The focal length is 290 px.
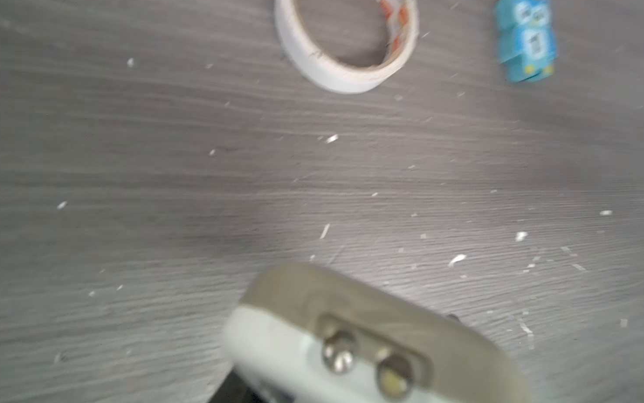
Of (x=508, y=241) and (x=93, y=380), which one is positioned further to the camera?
(x=508, y=241)

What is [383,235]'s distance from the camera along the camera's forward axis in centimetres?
20.8

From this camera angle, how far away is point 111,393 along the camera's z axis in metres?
0.17

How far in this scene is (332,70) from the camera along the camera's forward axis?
0.17 metres

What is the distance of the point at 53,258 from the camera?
0.16 metres

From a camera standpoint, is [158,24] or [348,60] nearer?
[158,24]

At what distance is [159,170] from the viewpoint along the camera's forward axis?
169 millimetres

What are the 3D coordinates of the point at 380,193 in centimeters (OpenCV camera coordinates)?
(4.3, -0.6, 20.6)

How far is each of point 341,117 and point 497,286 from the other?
0.612 ft

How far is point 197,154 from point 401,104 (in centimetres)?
14.1

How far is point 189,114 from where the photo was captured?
0.17 m

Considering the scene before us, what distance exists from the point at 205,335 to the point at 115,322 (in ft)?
0.14

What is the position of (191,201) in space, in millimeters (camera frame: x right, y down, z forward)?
(-71, -1, 174)

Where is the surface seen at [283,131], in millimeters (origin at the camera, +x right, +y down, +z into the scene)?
(-23, -42, 186)

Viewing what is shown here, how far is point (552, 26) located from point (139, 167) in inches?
14.68

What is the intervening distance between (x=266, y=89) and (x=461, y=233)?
178 millimetres

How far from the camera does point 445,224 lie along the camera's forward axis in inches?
8.76

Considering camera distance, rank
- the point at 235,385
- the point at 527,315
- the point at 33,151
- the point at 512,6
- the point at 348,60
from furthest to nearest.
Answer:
the point at 527,315
the point at 512,6
the point at 348,60
the point at 33,151
the point at 235,385

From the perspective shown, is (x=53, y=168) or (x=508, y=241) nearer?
(x=53, y=168)

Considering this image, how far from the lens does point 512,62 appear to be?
0.760ft

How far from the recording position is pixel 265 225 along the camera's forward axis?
18.5 cm

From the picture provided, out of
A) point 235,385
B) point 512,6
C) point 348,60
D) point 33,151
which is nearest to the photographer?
point 235,385

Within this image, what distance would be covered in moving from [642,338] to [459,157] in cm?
31.8
